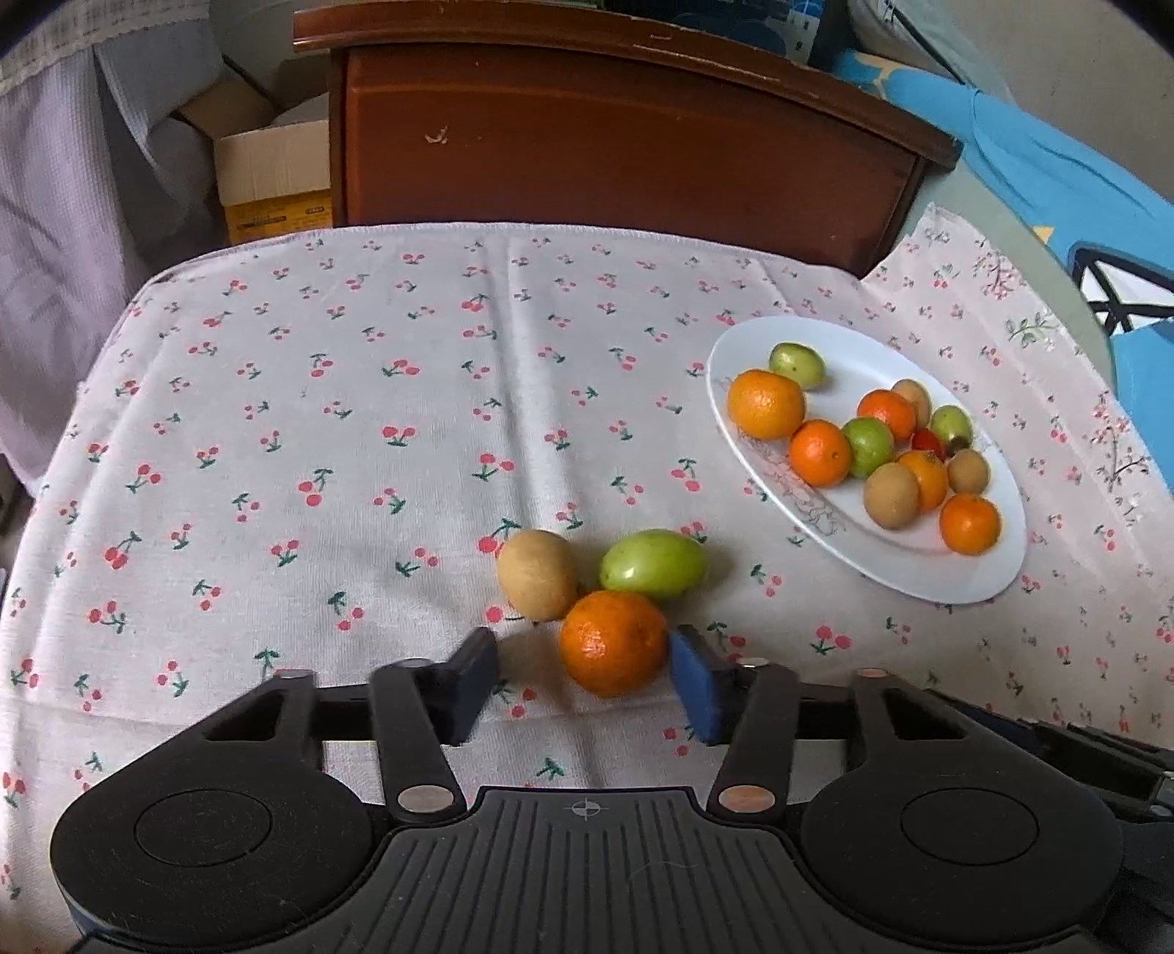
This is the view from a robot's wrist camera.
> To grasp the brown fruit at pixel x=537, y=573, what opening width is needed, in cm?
It measures about 2.5 centimeters.
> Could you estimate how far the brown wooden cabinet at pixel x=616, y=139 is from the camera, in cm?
Approximately 30.6 centimeters.
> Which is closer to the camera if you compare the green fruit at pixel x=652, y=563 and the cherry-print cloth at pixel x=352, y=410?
The green fruit is the nearer one.
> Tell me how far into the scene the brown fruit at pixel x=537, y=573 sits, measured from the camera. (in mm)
That's 166 millimeters.
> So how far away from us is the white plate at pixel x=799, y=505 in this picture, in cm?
21.2 centimeters, roughly.
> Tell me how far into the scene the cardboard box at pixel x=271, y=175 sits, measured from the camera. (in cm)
Its depth is about 36.0 centimeters.
